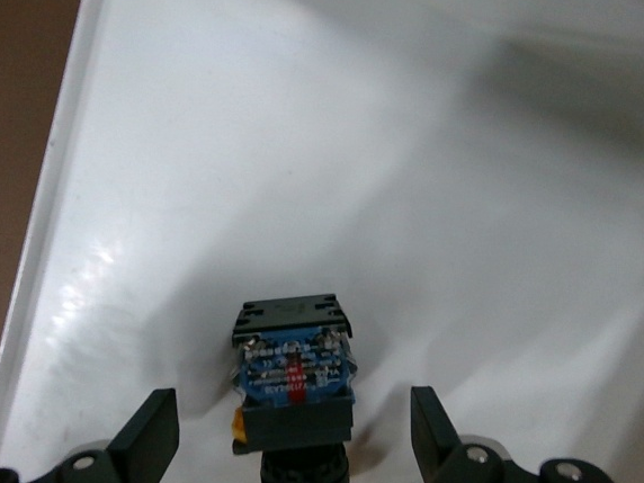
- dist the point at (309, 3) to the button at (294, 390): 12.8 cm.
- depth at the button at (294, 390): 14.1 cm.
- straight-line distance the point at (101, 24) to the point at (421, 235): 13.3 cm.
